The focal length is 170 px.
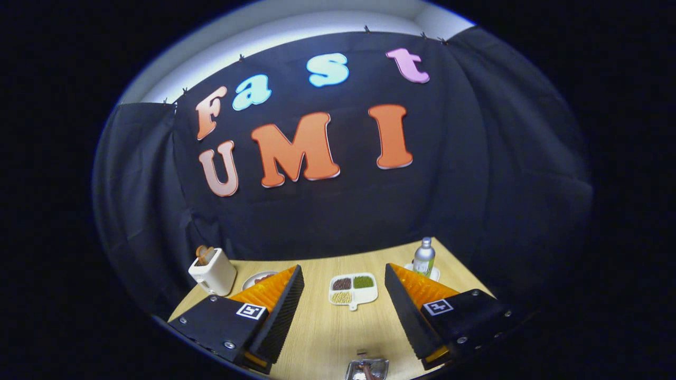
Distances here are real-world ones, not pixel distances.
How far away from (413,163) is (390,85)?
0.407 meters

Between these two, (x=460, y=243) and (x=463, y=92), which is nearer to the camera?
(x=463, y=92)

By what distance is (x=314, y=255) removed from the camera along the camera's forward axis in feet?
2.725

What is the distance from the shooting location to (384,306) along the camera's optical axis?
0.388m

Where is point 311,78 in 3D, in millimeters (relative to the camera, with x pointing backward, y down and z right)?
(-576, -589, -133)

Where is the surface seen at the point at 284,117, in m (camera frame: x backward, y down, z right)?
(-0.633, -0.385, -0.241)

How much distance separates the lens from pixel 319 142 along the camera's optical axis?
2.160 ft

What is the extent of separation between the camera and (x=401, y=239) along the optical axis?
0.779m

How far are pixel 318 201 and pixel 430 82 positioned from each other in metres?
0.825

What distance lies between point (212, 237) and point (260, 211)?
20.09 inches

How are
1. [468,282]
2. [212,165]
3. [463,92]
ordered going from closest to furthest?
[468,282] < [463,92] < [212,165]

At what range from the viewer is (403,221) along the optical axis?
75.0 cm

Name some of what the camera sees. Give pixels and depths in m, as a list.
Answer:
- white round plate (257, 276): 0.575 m
- green label (423, 257): 0.412 m

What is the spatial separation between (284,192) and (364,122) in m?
0.483

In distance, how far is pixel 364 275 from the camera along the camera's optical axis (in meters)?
0.548

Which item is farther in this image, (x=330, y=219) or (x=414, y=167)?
(x=330, y=219)

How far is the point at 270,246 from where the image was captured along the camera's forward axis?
841mm

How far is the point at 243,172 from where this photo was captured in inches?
28.31
